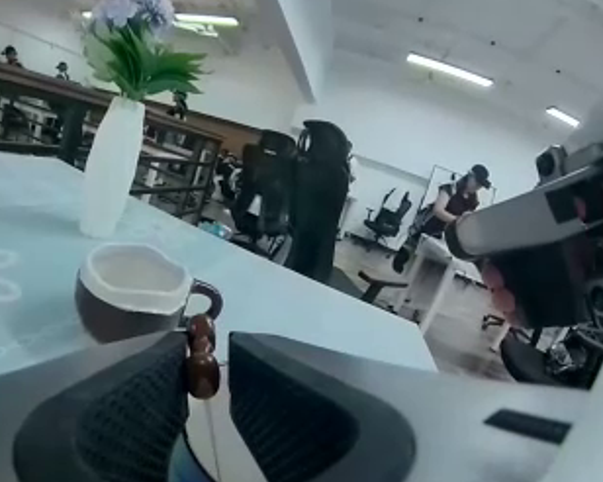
The point @ (x=204, y=361) is how far from the camera (feet)?
0.3

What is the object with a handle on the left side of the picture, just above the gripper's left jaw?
A brown cup

How far is the spot at pixel (x=421, y=51) from where the picture was taken (feet)?
14.0

The spot at pixel (x=324, y=314) or the spot at pixel (x=275, y=71), farther from camera?
spot at pixel (x=275, y=71)

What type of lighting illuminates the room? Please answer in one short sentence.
The room is lit by bright, elongated ceiling lights.

What is the Euclidean distance between the point @ (x=204, y=361) and the spot at pixel (x=324, y=314) (feet)?
1.3

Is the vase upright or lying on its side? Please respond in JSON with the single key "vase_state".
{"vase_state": "upright"}

